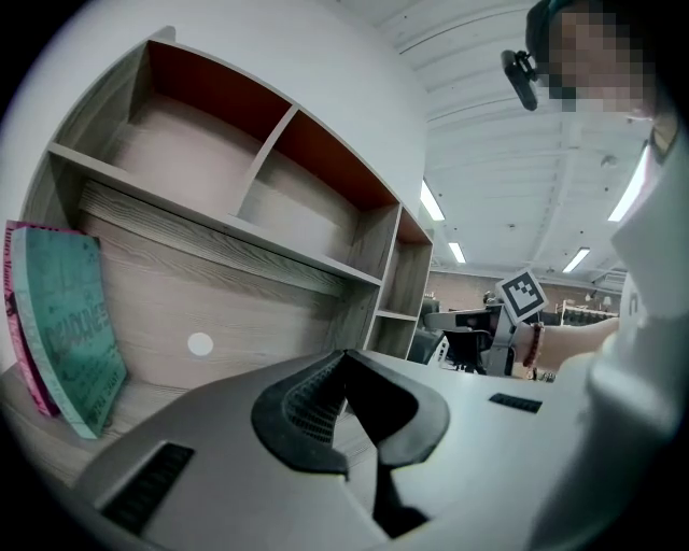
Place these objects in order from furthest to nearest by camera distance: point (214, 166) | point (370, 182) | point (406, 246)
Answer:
point (406, 246) > point (370, 182) > point (214, 166)

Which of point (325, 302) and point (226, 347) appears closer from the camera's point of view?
point (226, 347)

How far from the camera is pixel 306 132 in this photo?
235mm

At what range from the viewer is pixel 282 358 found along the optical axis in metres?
0.356

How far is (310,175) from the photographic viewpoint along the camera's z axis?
355mm

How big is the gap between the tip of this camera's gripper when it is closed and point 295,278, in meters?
0.266

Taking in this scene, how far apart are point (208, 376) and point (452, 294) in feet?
18.987

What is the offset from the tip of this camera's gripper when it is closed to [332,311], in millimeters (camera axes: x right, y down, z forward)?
(-37, 53, 328)

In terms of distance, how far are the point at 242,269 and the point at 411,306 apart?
513 mm

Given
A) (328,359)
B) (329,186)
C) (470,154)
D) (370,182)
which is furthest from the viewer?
(470,154)

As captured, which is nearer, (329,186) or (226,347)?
(226,347)

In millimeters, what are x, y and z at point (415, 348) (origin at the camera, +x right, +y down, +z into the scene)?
(640, 669, 1294)

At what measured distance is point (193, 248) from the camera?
0.711ft

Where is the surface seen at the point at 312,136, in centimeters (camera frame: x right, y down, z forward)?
(-5.4, -24.8, 24.1)

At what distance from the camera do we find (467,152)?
1.391 meters

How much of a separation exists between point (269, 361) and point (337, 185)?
458mm

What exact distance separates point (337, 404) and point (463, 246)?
4.741 meters

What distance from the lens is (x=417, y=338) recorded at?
4.306ft

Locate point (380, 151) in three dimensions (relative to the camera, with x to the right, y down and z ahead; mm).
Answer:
(140, -449, 510)

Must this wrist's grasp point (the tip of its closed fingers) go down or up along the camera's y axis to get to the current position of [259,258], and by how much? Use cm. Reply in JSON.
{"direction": "up", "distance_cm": 8.0}

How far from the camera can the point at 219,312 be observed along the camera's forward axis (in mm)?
263

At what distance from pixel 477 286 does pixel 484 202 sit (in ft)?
10.392

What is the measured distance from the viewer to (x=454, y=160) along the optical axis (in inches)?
62.93

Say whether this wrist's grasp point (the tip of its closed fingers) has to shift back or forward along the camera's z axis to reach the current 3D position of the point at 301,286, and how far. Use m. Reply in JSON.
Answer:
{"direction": "forward", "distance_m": 0.253}

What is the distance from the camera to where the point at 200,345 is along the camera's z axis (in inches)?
9.46

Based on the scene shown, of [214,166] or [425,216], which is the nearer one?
[214,166]

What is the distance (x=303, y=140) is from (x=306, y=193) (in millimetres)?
120
